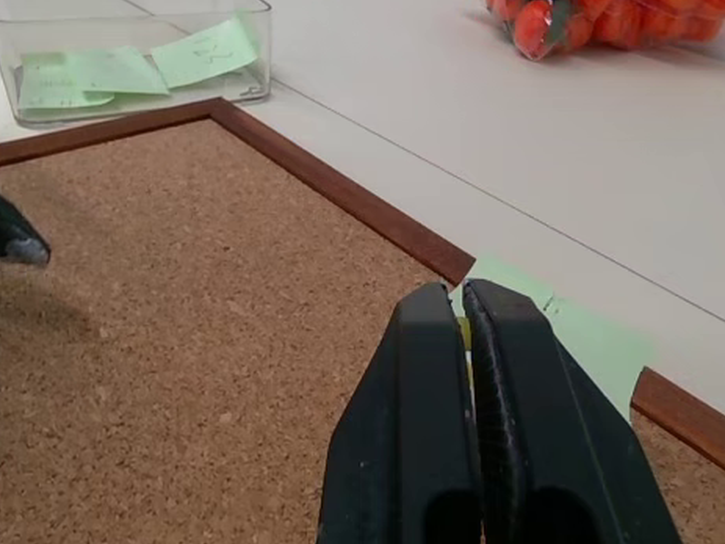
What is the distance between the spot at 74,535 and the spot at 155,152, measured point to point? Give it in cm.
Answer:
19.0 centimetres
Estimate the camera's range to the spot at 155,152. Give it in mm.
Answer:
290 millimetres
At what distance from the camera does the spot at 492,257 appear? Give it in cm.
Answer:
26.5 centimetres
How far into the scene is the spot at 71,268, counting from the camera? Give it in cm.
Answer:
21.6 centimetres
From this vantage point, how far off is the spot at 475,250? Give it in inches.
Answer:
10.7 inches
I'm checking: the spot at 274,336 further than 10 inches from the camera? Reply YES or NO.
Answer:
NO
